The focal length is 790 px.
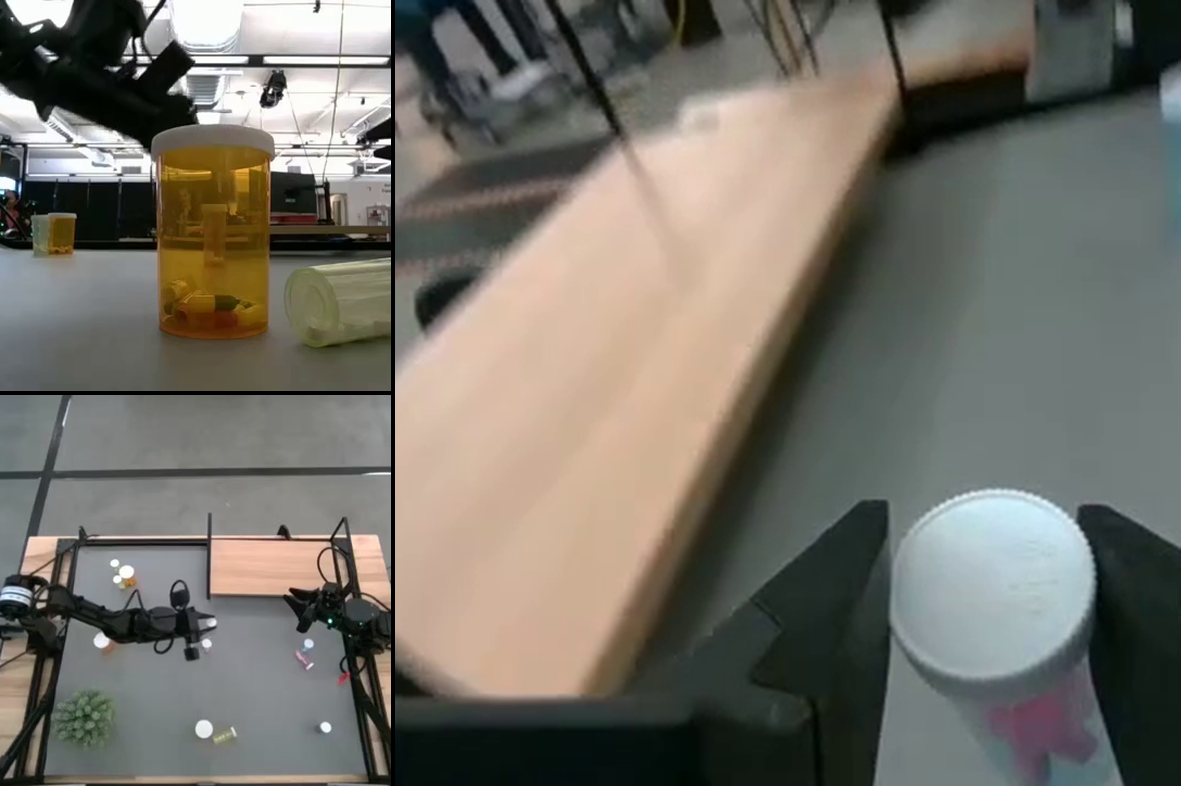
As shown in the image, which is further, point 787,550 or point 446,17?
point 446,17

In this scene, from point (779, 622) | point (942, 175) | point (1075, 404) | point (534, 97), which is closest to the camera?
point (779, 622)

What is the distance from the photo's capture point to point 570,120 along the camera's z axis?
12.909ft

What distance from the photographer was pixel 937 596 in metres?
0.091

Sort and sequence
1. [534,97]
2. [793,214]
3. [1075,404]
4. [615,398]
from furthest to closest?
[534,97] → [793,214] → [615,398] → [1075,404]

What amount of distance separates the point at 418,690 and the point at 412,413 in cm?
20.6

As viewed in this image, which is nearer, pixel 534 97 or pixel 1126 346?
pixel 1126 346

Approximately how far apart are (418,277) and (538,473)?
309.6 cm

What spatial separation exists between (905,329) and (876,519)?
255 millimetres

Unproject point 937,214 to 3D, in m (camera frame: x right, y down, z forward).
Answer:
(0.079, -0.094, 0.409)

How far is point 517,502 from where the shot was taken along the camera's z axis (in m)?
0.280

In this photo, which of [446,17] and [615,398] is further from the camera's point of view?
[446,17]

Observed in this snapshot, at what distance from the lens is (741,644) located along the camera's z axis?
68mm

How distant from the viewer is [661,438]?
0.277 m

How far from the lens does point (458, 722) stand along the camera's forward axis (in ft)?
0.123

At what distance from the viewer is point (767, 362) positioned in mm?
298

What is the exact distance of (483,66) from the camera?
4.139 m

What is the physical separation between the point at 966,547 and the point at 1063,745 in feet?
0.114

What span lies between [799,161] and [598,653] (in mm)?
280

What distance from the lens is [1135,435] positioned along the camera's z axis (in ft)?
0.833

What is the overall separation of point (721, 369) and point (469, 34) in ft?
14.757

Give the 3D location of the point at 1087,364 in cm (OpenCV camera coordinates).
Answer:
(11.4, -1.1, 28.7)

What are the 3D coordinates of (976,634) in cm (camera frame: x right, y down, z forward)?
(2.1, 2.7, 8.6)
